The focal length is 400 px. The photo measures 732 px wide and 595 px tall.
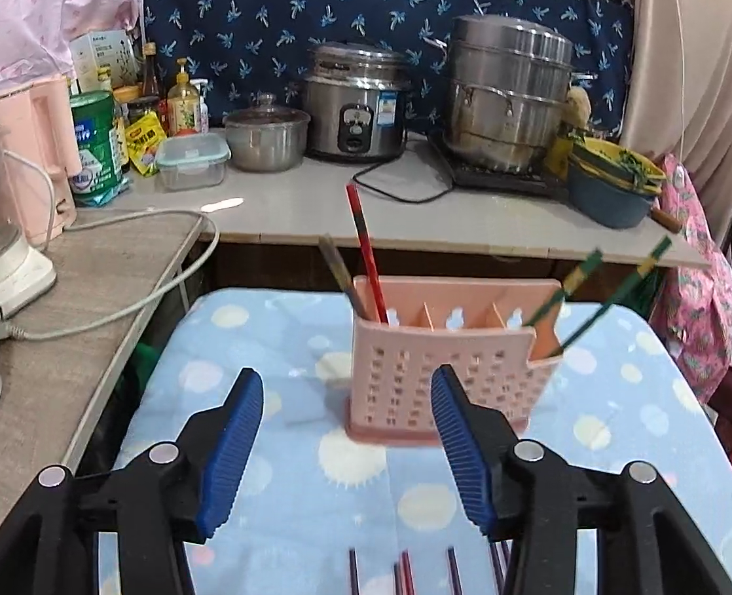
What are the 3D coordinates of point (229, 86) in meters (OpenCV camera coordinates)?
(-0.391, -0.605, 1.001)

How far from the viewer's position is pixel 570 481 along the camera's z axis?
67 mm

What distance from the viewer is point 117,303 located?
38.6 centimetres

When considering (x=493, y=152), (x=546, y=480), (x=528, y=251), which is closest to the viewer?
(x=546, y=480)

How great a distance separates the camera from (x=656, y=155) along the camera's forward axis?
94.9 cm

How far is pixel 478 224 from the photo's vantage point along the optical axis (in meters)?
0.67

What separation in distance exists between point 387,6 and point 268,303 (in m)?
0.85

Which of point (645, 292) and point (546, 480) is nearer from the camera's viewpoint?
point (546, 480)

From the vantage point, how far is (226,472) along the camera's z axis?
82mm

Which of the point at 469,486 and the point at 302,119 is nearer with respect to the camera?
the point at 469,486

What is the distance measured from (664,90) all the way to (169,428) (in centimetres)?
138.1

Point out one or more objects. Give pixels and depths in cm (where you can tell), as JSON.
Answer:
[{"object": "red chopstick", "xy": [367, 250], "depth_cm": 31.3}, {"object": "blue dotted cloth", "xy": [639, 421], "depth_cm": 37.7}, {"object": "pink holder", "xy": [399, 377], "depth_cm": 31.4}, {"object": "brown chopstick", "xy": [338, 273]}]

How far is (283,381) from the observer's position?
1.353 ft

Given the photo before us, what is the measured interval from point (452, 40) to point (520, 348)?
27.89 inches

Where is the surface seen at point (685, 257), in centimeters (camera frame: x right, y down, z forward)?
(70.8, -7.1, 68.0)

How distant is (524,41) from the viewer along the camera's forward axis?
605 mm

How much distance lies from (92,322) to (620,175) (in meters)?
0.89

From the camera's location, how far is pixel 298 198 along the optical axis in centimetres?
69.9
